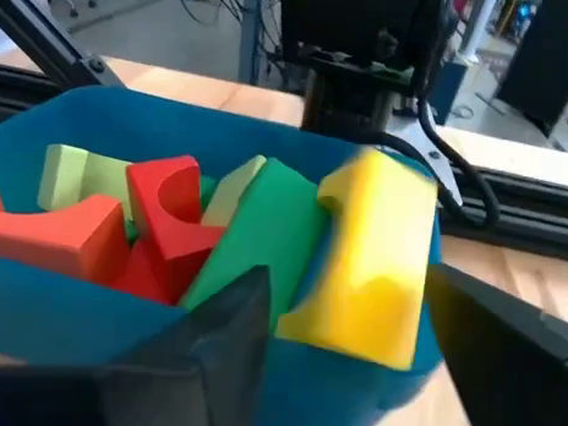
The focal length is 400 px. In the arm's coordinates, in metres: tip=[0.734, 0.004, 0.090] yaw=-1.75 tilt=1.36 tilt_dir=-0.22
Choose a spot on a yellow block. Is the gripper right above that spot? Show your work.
Yellow block: pixel (371, 256)
Where the gripper would land: (343, 284)
Error right in the picture ~ 0.003 m
Error up in the picture ~ -0.002 m
Picture right, in the arm's axes = (cos(yaw), sin(yaw)) = (cos(-1.75), sin(-1.75)) = (-0.178, -0.984)
Picture up, in the arm's axes = (-sin(yaw), cos(yaw)) = (0.984, -0.178)
Move = error right * picture right + error up * picture up = 0.003 * (-0.178, -0.984) + (-0.002) * (0.984, -0.178) = (-0.003, -0.003) m
Goal = tip + move = (0.734, 0.004) + (-0.003, -0.003) = (0.731, 0.001) m
Distance to move = sqrt((-0.003)**2 + (-0.003)**2) = 0.004 m
Lined up (within 0.02 m)? 0.004 < 0.02, so yes
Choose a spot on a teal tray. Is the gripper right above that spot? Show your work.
Teal tray: pixel (27, 311)
Where the gripper would land: (343, 284)
Error right in the picture ~ -0.093 m
Error up in the picture ~ 0.005 m (measured in the arm's xy plane; from this camera angle, the point appears below the landing spot)
Picture right, in the arm's axes = (cos(yaw), sin(yaw)) = (cos(-1.75), sin(-1.75)) = (-0.178, -0.984)
Picture up, in the arm's axes = (-sin(yaw), cos(yaw)) = (0.984, -0.178)
Move = error right * picture right + error up * picture up = -0.093 * (-0.178, -0.984) + 0.005 * (0.984, -0.178) = (0.021, 0.091) m
Goal = tip + move = (0.734, 0.004) + (0.021, 0.091) = (0.755, 0.095) m
Distance to move = sqrt(0.021**2 + 0.091**2) = 0.093 m
Lined up (within 0.02 m)? 0.093 >= 0.02, so no
